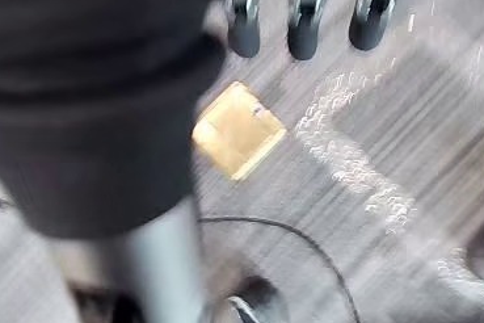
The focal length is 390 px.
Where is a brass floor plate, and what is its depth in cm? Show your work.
Position in the image: (238, 131)
Edges: (209, 105), (262, 157)
Span in pixels = √((262 - 209)² + (157 - 105)²) = 74 px
Physical span ≈ 11.4 cm
Depth = focal length × physical span / span in pixels = 390 × 11.4 / 74 = 60.1 cm
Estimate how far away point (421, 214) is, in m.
0.578
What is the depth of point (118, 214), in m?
0.114
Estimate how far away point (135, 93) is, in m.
0.075
